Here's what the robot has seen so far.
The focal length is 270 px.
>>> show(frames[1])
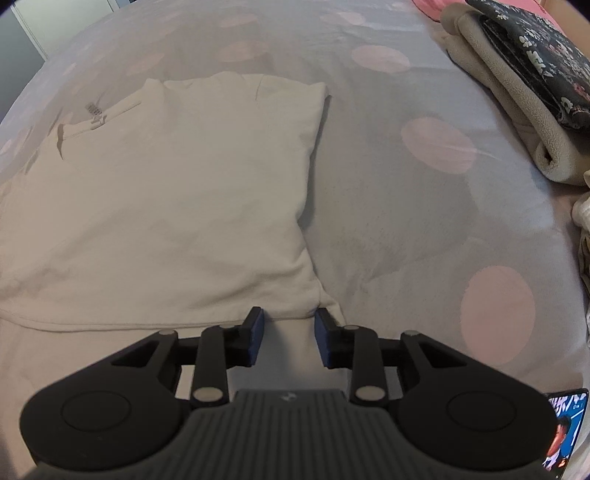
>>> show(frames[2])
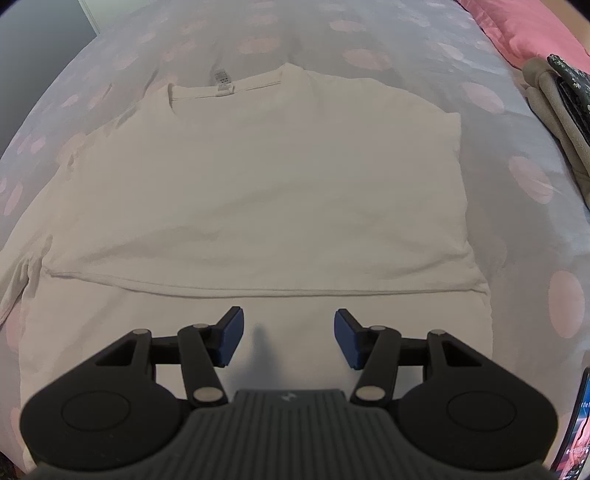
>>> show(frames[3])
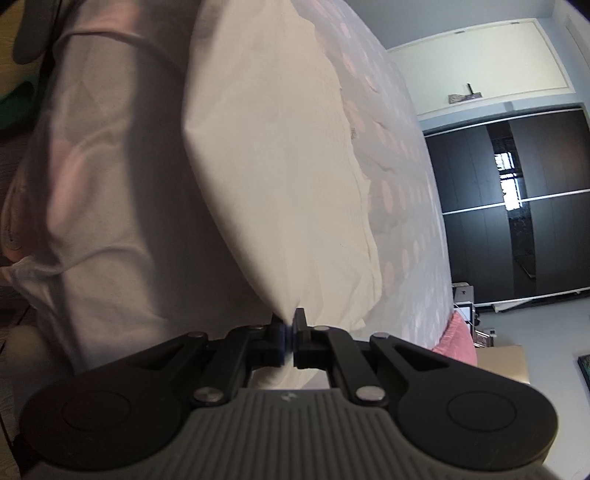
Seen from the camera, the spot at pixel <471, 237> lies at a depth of 215.8 centimetres.
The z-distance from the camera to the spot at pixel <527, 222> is 179.8 centimetres.
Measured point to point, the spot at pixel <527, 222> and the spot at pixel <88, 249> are 280.7 centimetres apart.
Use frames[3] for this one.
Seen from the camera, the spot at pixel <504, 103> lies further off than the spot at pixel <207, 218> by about 146.7 centimetres.
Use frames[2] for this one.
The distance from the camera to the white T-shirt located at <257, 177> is 24.3 centimetres.
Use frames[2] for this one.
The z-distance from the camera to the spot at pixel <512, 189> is 21.7 centimetres.
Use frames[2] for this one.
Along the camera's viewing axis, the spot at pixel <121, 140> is 30.3 centimetres out.
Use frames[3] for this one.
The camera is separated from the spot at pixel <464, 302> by 163.2 centimetres.
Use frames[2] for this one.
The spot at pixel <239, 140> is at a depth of 26.7 centimetres.
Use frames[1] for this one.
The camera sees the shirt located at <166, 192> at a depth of 20.2 centimetres.
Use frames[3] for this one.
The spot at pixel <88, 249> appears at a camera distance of 13.3 centimetres.
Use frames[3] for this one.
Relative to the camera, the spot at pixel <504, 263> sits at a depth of 198.5 centimetres.
